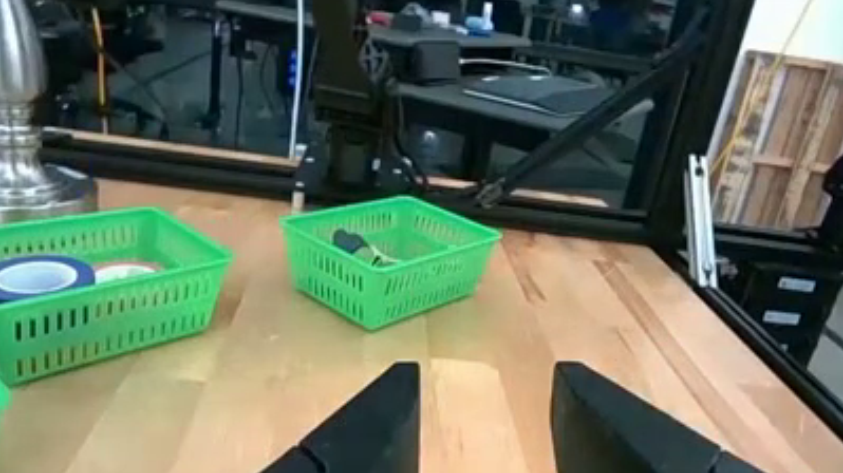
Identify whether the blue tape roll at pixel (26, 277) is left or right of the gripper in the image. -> I'm going with left.
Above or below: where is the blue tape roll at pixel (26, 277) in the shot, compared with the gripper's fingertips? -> In the shot, the blue tape roll at pixel (26, 277) is above the gripper's fingertips.
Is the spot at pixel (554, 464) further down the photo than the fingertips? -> Yes.
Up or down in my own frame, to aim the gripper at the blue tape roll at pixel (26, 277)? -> Move the gripper down.
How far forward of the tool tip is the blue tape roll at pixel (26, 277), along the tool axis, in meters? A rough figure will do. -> It's 0.28 m.
